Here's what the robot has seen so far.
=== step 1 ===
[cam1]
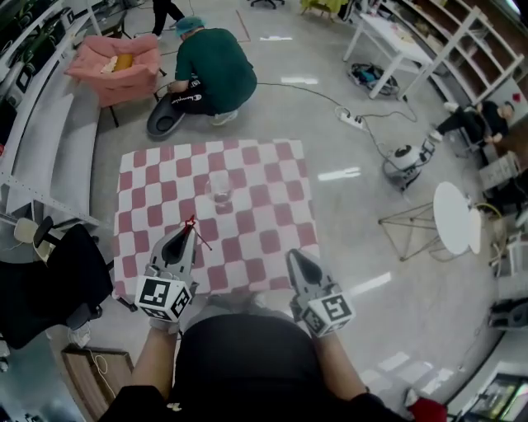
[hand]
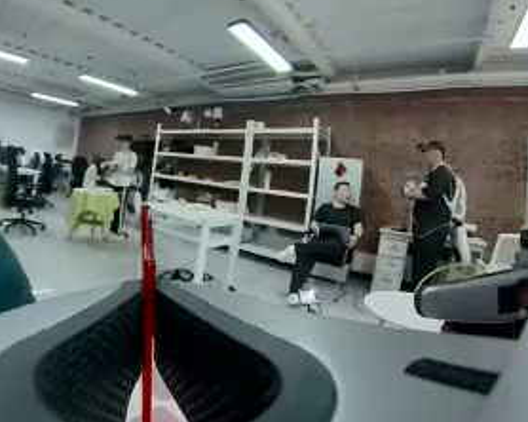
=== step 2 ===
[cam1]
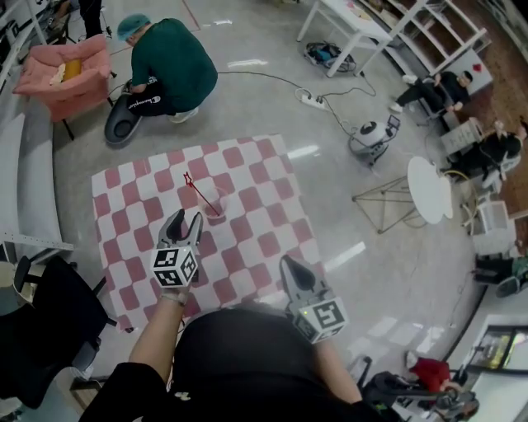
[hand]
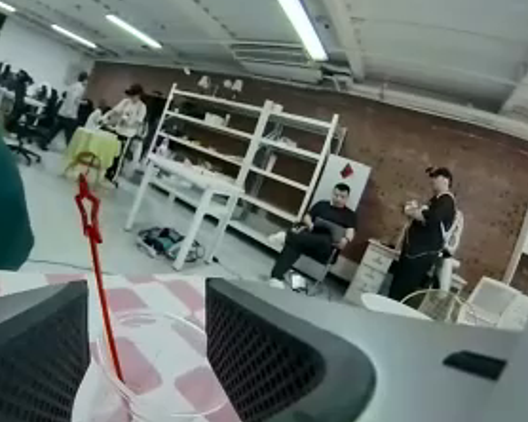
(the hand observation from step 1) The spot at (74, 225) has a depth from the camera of 3.20 m.
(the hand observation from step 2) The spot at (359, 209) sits 4.27 m from the camera.
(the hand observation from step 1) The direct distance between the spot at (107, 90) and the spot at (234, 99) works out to 2.61 m.
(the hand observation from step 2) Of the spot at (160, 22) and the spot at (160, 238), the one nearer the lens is the spot at (160, 238).
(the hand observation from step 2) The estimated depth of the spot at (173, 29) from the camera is 4.40 m.
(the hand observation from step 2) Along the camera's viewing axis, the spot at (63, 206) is 2.41 m out.
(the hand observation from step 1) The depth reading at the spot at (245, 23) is 2.33 m.
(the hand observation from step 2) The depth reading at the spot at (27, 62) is 3.37 m.
